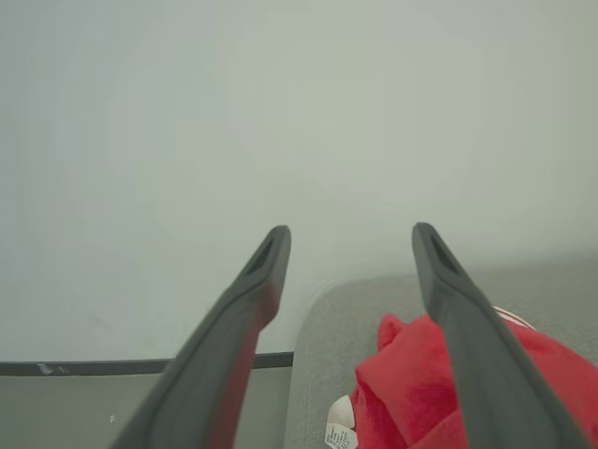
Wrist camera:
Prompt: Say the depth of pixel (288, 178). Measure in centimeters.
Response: 49.1 cm

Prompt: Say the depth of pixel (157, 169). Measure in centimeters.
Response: 51.9 cm

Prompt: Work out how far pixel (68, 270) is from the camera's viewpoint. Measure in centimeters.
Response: 67.2 cm

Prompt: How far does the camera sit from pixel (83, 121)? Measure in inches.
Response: 19.4 in

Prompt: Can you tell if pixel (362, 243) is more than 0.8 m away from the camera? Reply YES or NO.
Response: NO

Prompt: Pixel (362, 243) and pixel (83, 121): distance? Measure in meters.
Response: 0.478 m

